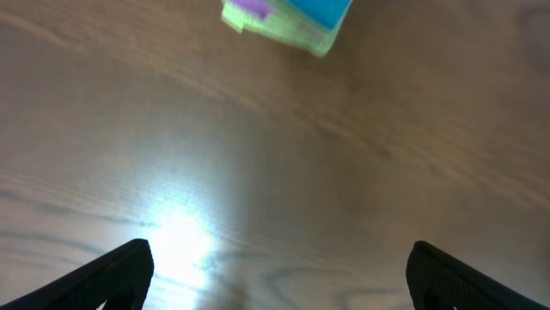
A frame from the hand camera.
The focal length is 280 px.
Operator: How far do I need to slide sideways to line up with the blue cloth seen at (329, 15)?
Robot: 0.051 metres to the right.
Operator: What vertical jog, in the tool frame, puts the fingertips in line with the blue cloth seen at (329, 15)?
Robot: 0.075 metres up.
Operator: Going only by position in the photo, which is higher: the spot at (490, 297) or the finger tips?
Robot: The finger tips.
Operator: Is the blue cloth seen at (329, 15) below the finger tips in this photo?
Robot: No.
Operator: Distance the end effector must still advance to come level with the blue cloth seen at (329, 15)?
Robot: 0.226 metres.
